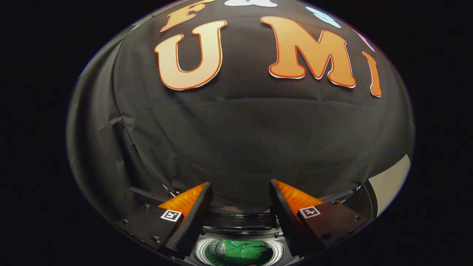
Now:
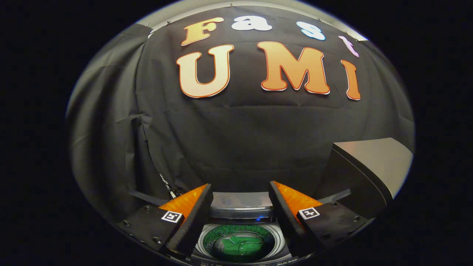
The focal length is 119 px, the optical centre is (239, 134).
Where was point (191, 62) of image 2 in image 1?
[172, 46]
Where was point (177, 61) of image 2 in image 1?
[155, 48]
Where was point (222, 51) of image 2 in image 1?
[210, 29]
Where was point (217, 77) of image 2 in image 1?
[205, 61]
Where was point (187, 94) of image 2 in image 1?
[169, 86]
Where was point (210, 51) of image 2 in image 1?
[194, 30]
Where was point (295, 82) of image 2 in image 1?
[315, 69]
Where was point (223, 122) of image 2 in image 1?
[217, 120]
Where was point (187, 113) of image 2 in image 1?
[172, 110]
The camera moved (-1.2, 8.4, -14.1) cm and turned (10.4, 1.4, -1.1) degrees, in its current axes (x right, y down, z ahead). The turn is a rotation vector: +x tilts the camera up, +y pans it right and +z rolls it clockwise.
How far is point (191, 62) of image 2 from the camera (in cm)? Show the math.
Same point in image 1: (172, 46)
Lens distortion: too large to triangulate
Depth ≈ 47.5 cm
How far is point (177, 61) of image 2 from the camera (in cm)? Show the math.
Same point in image 1: (155, 48)
Lens distortion: too large to triangulate
Depth ≈ 47.7 cm
